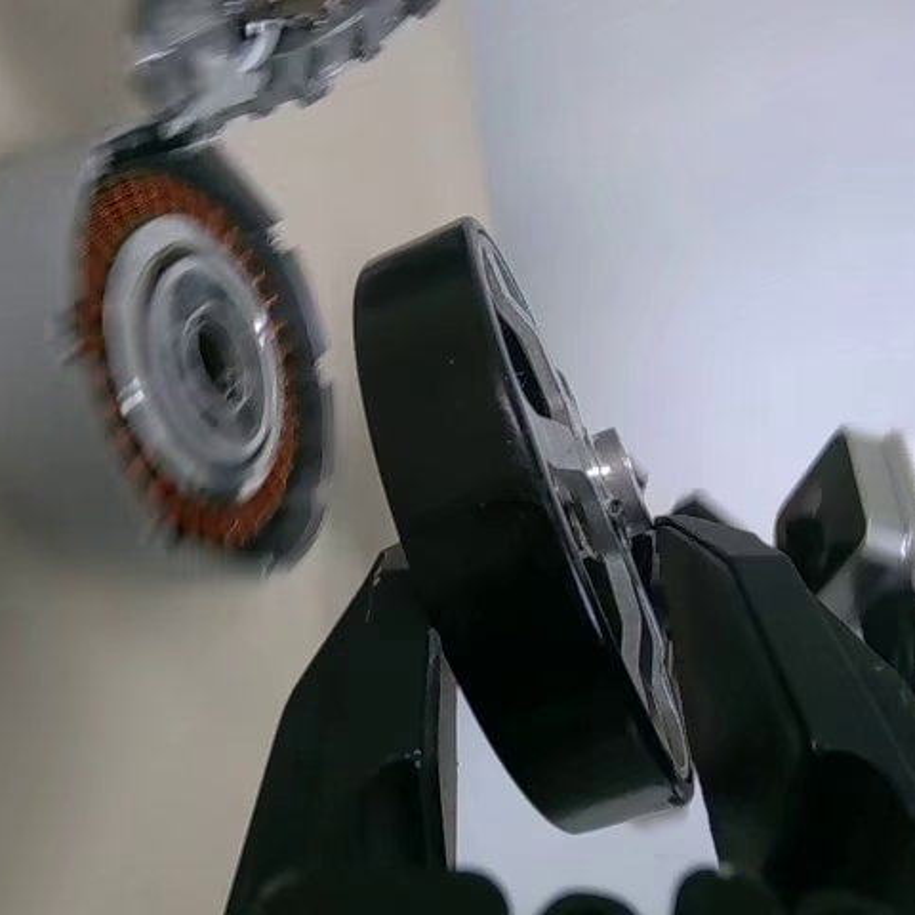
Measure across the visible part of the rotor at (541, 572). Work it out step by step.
True size: about 7.0 cm
Edge pixels: (437, 233), (619, 821)
Size in pixels = sqrt((619 - 437)^2 + (821 - 233)^2) = 616 px
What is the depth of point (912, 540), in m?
0.17
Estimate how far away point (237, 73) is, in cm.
14.3
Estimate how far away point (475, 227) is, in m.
0.09
